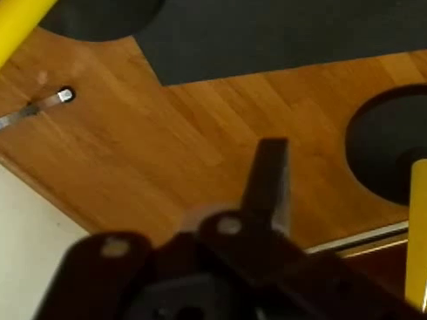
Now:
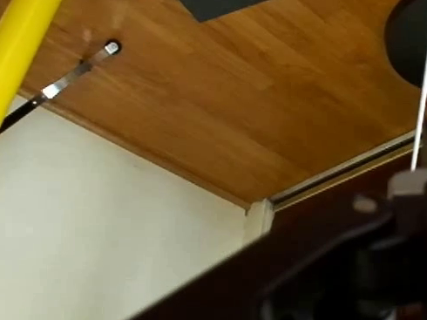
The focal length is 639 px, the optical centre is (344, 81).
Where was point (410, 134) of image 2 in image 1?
[351, 239]
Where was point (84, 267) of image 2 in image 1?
out of view
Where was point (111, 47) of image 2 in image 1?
[65, 94]
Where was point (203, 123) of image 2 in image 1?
[141, 190]
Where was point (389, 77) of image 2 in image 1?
[342, 175]
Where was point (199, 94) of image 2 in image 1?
[145, 159]
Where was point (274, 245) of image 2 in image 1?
on the gripper
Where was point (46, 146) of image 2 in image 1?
out of view
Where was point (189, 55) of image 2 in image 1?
[143, 117]
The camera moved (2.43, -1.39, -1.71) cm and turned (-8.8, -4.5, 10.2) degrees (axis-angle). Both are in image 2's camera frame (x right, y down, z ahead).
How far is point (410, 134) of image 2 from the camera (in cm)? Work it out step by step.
In image 1: (351, 239)
Lens distortion: small
With the camera's turn undone = (351, 239) rotated by (8.8, 4.5, -10.2) degrees = (419, 131)
Disparity in x = 419 - 410 = 9 px, too small to triangulate
Depth ~ 169.1 cm
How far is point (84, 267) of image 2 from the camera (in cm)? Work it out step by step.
In image 1: out of view, so can't triangulate
Depth ~ 157.5 cm
